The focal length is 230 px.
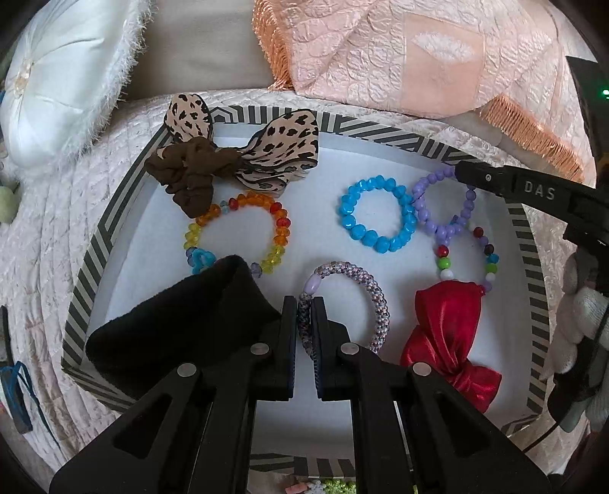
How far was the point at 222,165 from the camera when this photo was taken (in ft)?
0.437

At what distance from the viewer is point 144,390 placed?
0.083 meters

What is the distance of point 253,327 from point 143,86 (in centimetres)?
43.1

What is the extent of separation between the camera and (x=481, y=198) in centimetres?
18.4

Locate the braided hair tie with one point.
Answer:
(345, 300)

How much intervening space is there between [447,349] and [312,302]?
83 millimetres

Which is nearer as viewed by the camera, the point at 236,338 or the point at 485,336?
the point at 236,338

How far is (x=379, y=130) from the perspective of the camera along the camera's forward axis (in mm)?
166

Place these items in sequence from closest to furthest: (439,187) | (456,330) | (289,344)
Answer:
(289,344) → (456,330) → (439,187)

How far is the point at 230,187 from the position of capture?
16.3 centimetres

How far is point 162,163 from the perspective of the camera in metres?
0.126

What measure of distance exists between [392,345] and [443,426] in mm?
88

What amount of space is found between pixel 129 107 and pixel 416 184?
41.3cm

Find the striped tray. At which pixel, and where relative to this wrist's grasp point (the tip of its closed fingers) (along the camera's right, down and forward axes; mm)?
(114, 220), offset (-129, -55, -6)

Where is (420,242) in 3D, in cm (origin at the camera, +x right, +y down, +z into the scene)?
(8.7, -0.5, 15.7)

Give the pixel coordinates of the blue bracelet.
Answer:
(377, 219)

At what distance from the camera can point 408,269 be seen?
0.147m

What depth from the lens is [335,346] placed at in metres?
0.086

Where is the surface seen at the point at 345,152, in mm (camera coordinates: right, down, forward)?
(38, -84, 188)

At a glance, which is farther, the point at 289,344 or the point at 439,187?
the point at 439,187
